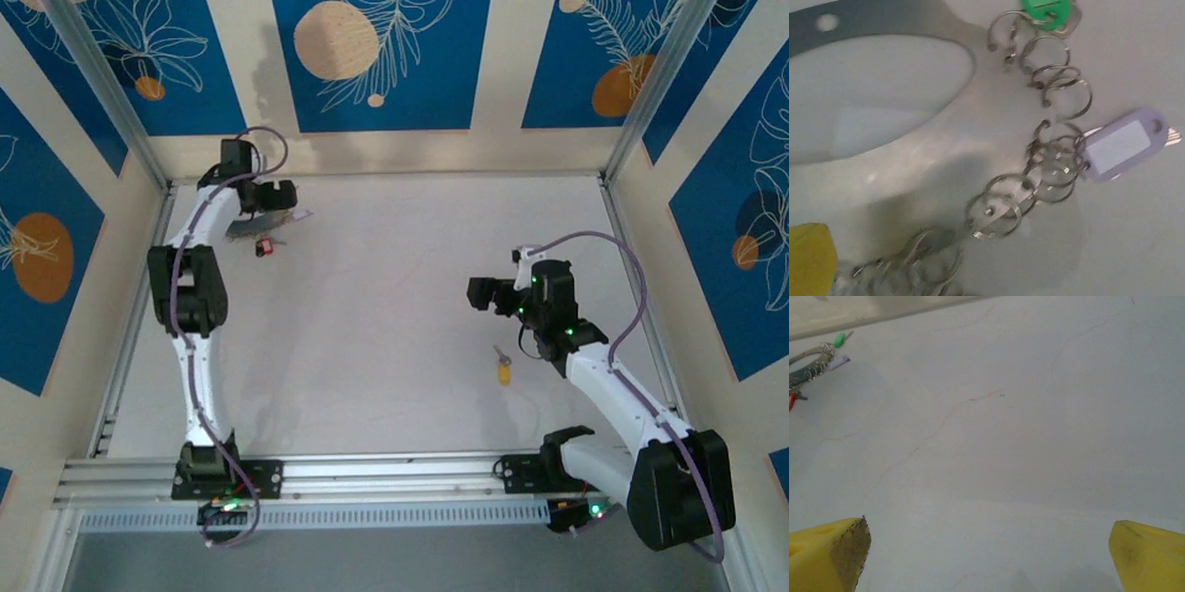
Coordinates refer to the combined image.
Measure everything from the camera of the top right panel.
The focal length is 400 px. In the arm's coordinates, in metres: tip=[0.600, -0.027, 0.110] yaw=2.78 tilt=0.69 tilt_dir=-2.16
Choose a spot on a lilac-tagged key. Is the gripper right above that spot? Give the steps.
Lilac-tagged key: at (1125, 144)
Going straight down, the gripper lands at: (999, 215)
Gap right in the picture ≈ 0.059 m
Gap up in the picture ≈ 0.031 m
Picture right, in the arm's axes = (cos(yaw), sin(yaw)) = (cos(2.78), sin(2.78)) = (-0.935, 0.354)
Picture up, in the arm's axes = (-sin(yaw), cos(yaw)) = (-0.354, -0.935)
Move = gap right * picture right + gap up * picture up = 0.059 * (-0.935, 0.354) + 0.031 * (-0.354, -0.935) = (-0.066, -0.008) m
Goal = tip + move = (0.600, -0.027) + (-0.066, -0.008) = (0.534, -0.035) m
Distance to move = sqrt((-0.066)^2 + (-0.008)^2) = 0.066 m
Lined up (within 0.02 m)? 0.066 >= 0.02, so no
